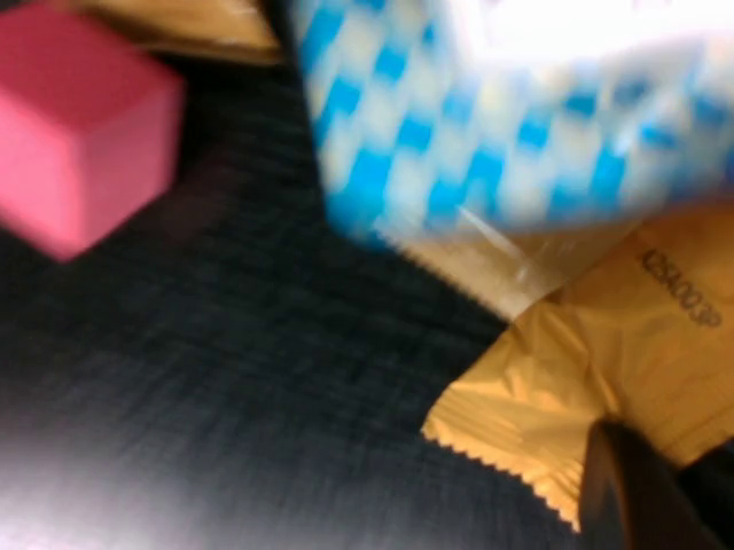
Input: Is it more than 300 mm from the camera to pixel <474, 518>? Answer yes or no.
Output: no
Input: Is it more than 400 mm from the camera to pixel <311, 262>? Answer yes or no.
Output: no
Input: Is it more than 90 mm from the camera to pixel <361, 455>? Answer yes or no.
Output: yes
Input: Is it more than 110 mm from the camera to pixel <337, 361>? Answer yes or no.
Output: yes
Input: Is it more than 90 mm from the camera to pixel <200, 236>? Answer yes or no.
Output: yes
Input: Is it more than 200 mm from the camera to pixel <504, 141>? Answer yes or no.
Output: no
